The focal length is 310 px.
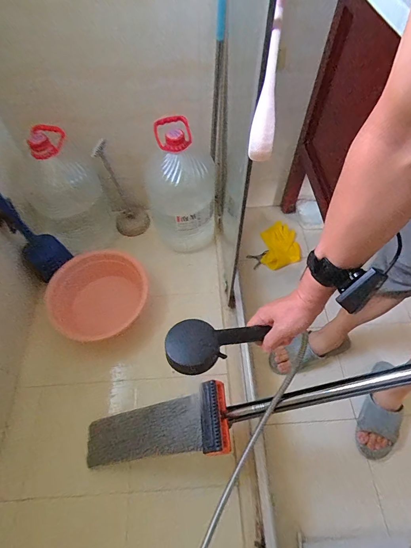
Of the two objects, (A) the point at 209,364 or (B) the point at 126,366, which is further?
(B) the point at 126,366

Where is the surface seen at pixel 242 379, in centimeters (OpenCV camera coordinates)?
(11.0, 30.9, 91.3)

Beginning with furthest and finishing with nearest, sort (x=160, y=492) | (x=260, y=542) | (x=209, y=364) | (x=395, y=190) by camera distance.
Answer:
1. (x=160, y=492)
2. (x=260, y=542)
3. (x=209, y=364)
4. (x=395, y=190)

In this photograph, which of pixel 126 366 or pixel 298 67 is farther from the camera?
pixel 126 366

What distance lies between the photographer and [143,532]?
819 millimetres

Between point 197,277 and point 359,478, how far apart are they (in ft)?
2.64

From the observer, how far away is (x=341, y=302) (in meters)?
0.45

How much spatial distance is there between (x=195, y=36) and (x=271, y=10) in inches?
23.85

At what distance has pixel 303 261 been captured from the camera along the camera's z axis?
1.26m

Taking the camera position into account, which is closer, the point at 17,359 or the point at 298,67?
the point at 298,67

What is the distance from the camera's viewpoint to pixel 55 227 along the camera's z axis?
3.654ft

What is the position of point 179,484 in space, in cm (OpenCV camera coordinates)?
(-7.0, 57.7, 85.3)

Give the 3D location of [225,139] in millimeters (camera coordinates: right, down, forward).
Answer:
(66, -444, 1026)

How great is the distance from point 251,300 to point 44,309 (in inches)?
29.82

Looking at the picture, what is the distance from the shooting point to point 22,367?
1025mm

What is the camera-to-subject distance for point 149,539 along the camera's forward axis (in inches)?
31.89

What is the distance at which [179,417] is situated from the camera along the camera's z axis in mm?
748

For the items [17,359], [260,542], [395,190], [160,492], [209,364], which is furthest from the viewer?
[17,359]

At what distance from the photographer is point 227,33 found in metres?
0.79

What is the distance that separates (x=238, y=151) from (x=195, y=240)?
1.168 ft

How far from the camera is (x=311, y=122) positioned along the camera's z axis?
3.321 feet

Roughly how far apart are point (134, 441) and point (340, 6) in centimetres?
123.7

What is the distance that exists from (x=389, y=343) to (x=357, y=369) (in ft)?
0.47
